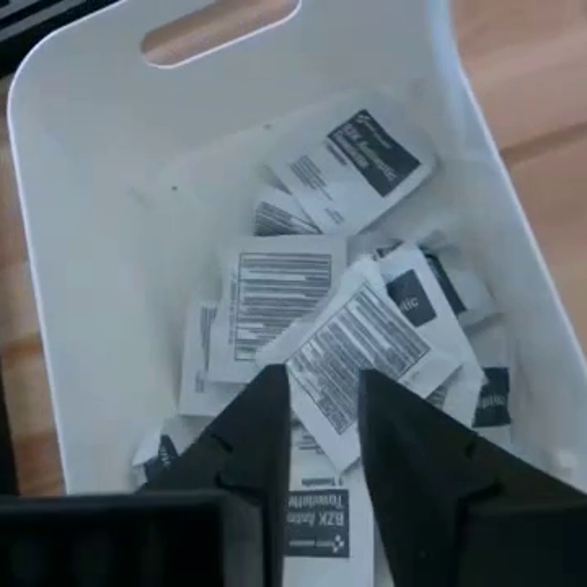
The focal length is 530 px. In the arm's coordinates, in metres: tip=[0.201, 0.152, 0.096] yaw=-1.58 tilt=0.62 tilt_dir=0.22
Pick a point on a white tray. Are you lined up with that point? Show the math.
White tray: at (80, 194)
Spot straight below the gripper: (346, 409)
Error right in the image ≈ -0.092 m
Error up in the image ≈ 0.075 m
Image right, in the arm's axes = (cos(yaw), sin(yaw)) = (cos(-1.58), sin(-1.58)) = (-0.009, -1.000)
Image up, in the arm's axes = (-sin(yaw), cos(yaw)) = (1.000, -0.009)
Move = error right * image right + error up * image up = -0.092 * (-0.009, -1.000) + 0.075 * (1.000, -0.009) = (0.076, 0.091) m
Goal = tip + move = (0.201, 0.152) + (0.076, 0.091) = (0.277, 0.243) m
Length of the move = sqrt(0.076^2 + 0.091^2) = 0.119 m
Lined up (within 0.02 m)? 0.119 >= 0.02, so no
